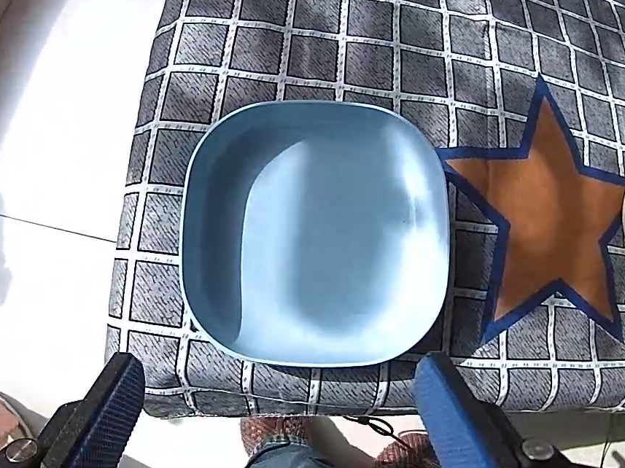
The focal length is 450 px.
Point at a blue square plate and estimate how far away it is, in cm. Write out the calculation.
Location: (316, 250)
Edge pixels: (182, 230), (449, 237)
Size in the image = sqrt((449 - 182)^2 + (237 - 230)^2) = 267 px
Actual size: about 14.3 cm
Distance = focal length * actual size / size in the image = 450 * 14.3 / 267 = 24.1 cm
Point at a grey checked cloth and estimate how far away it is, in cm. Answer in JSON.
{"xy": [437, 17], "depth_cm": 29.5}
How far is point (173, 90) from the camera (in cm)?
28.1
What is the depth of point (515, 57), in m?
0.29
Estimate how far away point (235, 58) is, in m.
0.29
